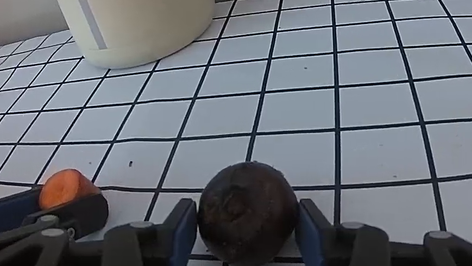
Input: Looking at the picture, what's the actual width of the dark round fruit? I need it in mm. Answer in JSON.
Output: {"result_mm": 34}
